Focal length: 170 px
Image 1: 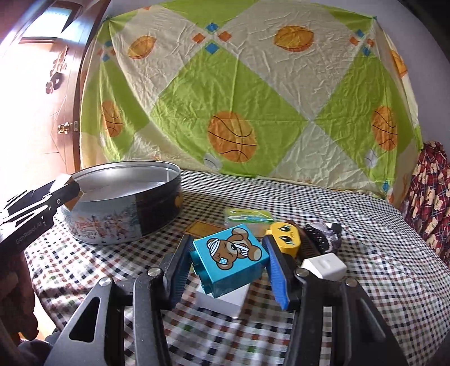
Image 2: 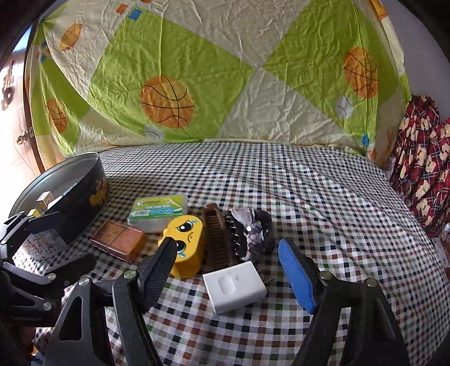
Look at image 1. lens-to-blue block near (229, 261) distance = 94 millimeters
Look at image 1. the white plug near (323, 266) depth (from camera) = 161 millimeters
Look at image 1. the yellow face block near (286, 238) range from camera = 199 millimeters
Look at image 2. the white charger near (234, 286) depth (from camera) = 129 millimeters
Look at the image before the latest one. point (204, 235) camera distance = 220 millimeters
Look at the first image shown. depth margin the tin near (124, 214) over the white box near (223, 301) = 75 millimeters
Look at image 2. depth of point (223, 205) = 251 millimeters
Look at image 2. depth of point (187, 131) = 450 millimeters
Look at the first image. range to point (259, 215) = 265 millimeters
